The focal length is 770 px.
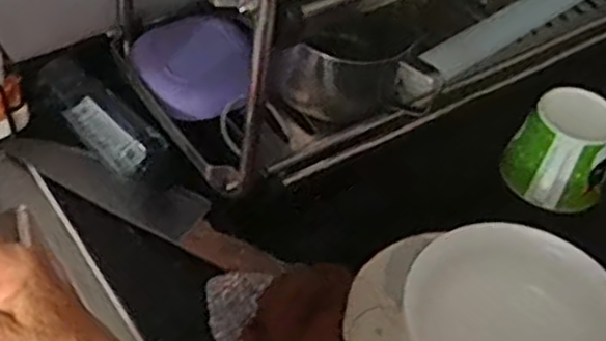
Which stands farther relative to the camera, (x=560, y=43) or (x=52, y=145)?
(x=560, y=43)

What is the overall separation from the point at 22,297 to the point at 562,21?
0.69 metres

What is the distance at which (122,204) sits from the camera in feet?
2.27

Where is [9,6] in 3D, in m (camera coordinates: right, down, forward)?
(-0.264, -0.148, 0.676)

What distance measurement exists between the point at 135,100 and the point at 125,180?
7.4 centimetres

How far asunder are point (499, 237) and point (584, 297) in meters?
0.08

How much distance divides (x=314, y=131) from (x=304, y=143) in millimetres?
15

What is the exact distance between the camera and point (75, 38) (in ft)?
2.35

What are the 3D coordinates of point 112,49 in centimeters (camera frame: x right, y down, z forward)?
(-17.9, -11.4, 71.2)

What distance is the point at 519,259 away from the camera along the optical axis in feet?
1.98

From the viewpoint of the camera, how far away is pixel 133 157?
68.5 centimetres

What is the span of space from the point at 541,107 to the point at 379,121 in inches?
5.66

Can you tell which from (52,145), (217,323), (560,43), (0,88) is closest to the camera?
(0,88)

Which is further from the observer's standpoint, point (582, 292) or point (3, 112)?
point (582, 292)

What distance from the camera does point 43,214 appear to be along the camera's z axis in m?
0.68

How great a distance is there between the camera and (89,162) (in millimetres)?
695

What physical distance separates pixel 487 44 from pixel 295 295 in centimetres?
43.8

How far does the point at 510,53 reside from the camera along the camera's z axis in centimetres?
82.1

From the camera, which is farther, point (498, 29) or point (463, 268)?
point (498, 29)

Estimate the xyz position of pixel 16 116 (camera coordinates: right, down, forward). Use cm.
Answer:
(-19.6, -3.7, 51.3)

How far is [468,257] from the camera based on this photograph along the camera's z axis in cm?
61.7

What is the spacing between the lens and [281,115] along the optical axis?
693 millimetres

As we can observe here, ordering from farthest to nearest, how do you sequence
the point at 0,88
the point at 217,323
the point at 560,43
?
the point at 560,43 > the point at 217,323 > the point at 0,88
